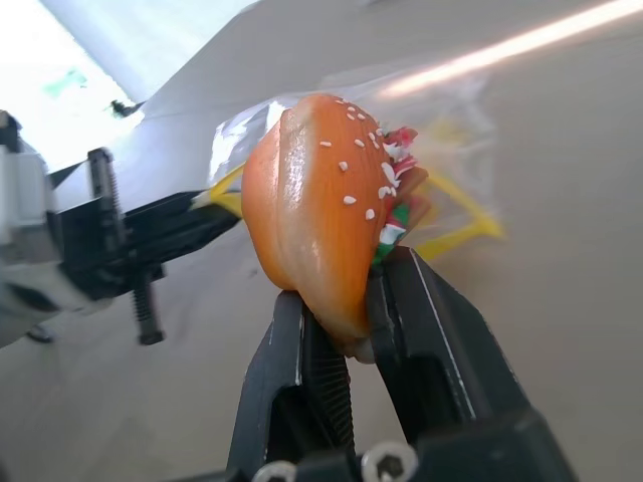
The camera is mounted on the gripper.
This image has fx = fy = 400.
Tell me whether the spot at pixel (394, 251) is closer to the camera than the spot at pixel (88, 285). Answer in JSON.

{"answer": true}

How far back from the lens is the spot at pixel (398, 259)? Report lengths in millimetres. Answer in JSON.

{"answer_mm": 76}

Tell me: the spot at pixel (73, 279) or the spot at pixel (302, 198), which is nearer the camera? Answer in JSON.

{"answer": "spot at pixel (302, 198)"}

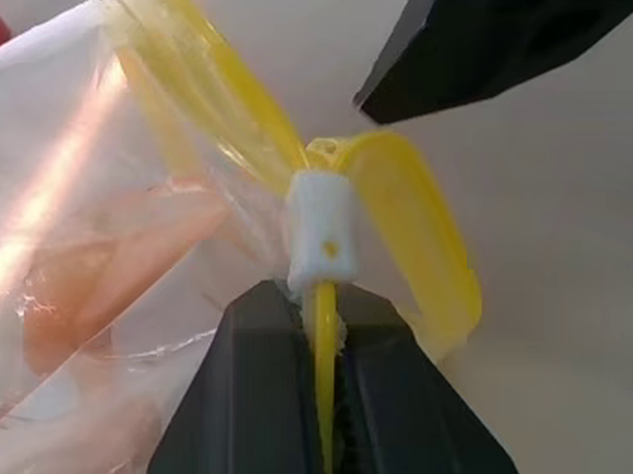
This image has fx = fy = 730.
Tell me whether the spot at pixel (237, 192) is closer to the camera than the spot at pixel (292, 327). Answer in JSON.

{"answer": false}

How far back from the lens is the spot at pixel (379, 391)? Report lengths in millimetres. Answer in JSON.

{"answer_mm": 70}

Tell me: the spot at pixel (281, 299) or the spot at pixel (222, 93), which is nearer the camera? Answer in JSON.

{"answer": "spot at pixel (281, 299)"}

